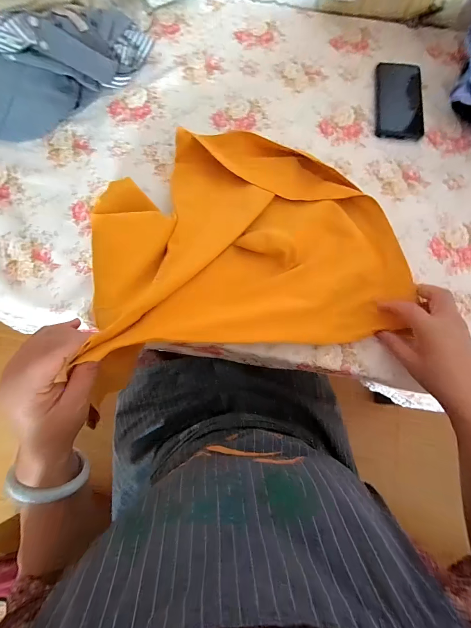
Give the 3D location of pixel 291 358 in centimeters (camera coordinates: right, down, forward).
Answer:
(7.7, 6.2, 39.4)

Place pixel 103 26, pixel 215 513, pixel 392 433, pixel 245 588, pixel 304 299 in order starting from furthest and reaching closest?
pixel 392 433, pixel 103 26, pixel 304 299, pixel 215 513, pixel 245 588

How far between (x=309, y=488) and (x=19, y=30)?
68.8cm

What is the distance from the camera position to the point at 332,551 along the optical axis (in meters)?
0.21

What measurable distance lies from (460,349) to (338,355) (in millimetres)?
134

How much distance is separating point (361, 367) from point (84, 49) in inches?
25.26

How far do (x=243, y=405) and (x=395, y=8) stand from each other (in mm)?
815

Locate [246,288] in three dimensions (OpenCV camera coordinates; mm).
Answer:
(15, -35, 389)

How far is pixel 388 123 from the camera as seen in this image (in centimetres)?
47.9

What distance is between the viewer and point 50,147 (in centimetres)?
48.0

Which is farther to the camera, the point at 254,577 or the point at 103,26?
the point at 103,26

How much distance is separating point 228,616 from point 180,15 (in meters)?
0.86

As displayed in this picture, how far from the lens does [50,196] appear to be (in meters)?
0.46

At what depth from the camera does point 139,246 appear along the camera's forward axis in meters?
0.36

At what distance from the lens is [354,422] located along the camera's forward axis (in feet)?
3.59

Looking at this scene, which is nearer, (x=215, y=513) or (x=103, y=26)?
(x=215, y=513)

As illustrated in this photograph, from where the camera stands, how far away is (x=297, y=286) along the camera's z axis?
40.1 cm

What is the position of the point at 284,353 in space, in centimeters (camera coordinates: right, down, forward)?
(6.8, 5.4, 39.5)

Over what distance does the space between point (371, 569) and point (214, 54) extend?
74.0 cm

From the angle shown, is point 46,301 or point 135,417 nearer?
point 46,301

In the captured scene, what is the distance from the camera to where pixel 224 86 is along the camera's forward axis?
508mm

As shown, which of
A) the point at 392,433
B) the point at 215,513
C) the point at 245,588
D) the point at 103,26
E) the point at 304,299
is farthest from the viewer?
the point at 392,433

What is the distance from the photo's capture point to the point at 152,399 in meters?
0.59
